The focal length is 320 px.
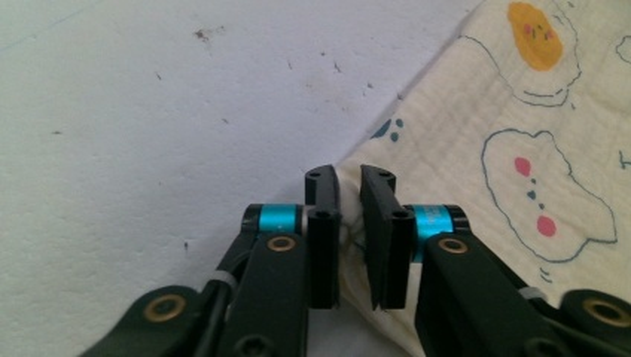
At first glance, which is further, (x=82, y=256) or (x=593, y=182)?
(x=593, y=182)

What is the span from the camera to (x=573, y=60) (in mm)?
176

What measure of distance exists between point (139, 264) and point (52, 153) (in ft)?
0.158

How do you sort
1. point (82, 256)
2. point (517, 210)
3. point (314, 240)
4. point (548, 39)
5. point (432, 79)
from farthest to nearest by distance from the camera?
point (548, 39)
point (432, 79)
point (517, 210)
point (82, 256)
point (314, 240)

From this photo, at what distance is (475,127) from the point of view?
13.6 centimetres

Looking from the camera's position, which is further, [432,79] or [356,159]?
[432,79]

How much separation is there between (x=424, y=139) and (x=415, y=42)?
6.3cm

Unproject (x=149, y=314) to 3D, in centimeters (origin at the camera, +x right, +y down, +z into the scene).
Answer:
(-2.8, 2.3, 5.4)

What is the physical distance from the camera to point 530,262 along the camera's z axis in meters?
0.116

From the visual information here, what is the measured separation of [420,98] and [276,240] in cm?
9.4

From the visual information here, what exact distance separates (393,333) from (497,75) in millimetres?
137

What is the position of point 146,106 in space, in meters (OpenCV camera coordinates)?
(-0.063, -0.027, 0.119)

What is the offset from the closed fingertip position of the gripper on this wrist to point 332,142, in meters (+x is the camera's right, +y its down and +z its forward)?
(-0.003, -0.022, 0.014)

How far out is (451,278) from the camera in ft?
0.197

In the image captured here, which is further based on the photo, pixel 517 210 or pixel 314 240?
pixel 517 210

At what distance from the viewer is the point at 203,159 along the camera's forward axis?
115mm

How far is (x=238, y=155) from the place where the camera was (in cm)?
11.8

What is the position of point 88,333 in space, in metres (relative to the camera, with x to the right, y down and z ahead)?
(-0.062, 0.043, 0.088)

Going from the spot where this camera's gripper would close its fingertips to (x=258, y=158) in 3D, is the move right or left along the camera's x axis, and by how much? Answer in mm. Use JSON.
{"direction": "left", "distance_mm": 31}

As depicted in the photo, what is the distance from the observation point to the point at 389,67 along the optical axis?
15.0cm

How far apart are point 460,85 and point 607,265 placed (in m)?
0.095

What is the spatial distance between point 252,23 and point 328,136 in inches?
2.57

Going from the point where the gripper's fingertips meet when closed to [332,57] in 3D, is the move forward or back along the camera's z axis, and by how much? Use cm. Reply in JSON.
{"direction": "forward", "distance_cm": 3.2}

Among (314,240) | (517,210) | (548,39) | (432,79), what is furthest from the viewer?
(548,39)

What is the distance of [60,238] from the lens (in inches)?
3.78

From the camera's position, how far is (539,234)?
129 millimetres

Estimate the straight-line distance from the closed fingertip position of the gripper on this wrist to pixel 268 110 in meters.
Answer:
0.047
